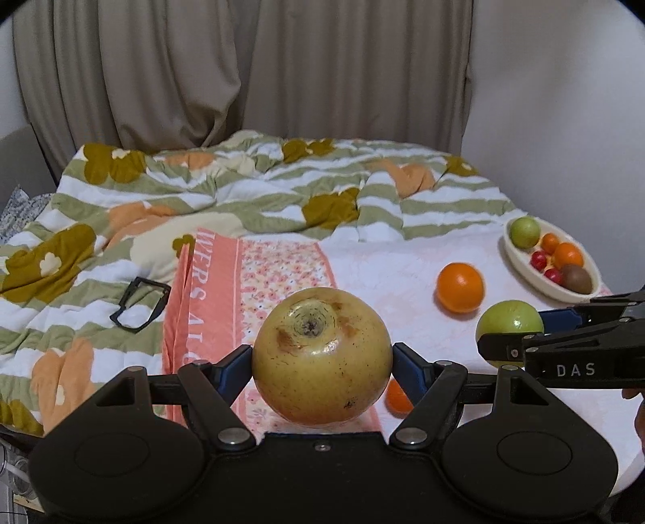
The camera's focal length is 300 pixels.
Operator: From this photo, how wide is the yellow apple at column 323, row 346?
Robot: 61 millimetres
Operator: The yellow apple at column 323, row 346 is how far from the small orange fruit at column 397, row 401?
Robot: 141 millimetres
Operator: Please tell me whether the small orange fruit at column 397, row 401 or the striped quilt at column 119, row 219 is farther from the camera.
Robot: the striped quilt
